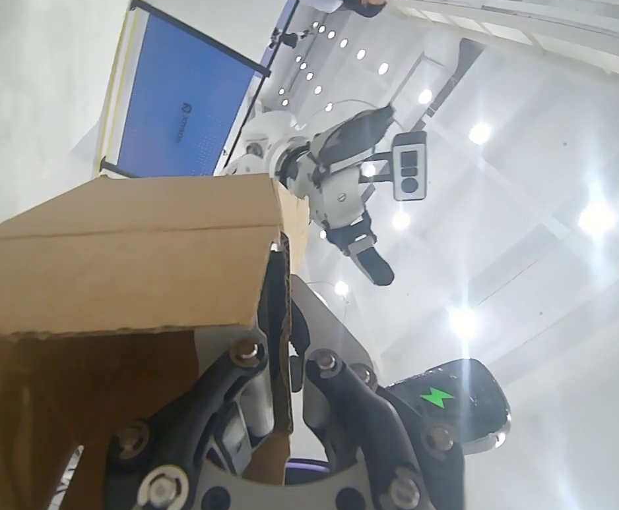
Can you tell how far the surface at [116, 77] is from the camera? (Unit: feet) Answer in JSON.
Answer:
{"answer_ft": 8.3}
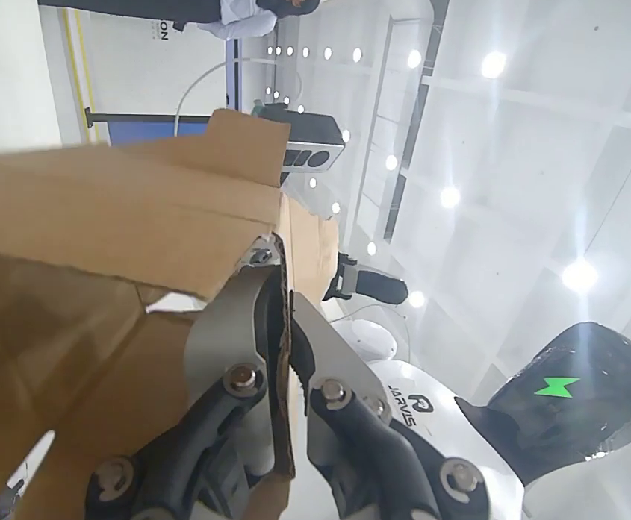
Can you tell how far the surface at [100, 58] is from the camera? (Unit: feet) Answer in JSON.
Answer:
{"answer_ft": 7.9}
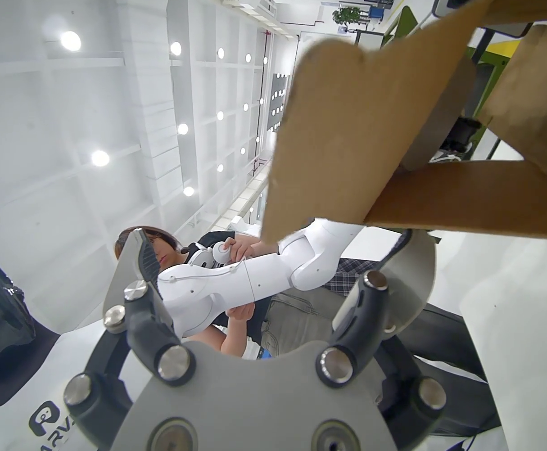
Can you tell how far the surface at [54, 304] is from the camera? (Unit: feet) Answer in JSON.
Answer:
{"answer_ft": 11.0}
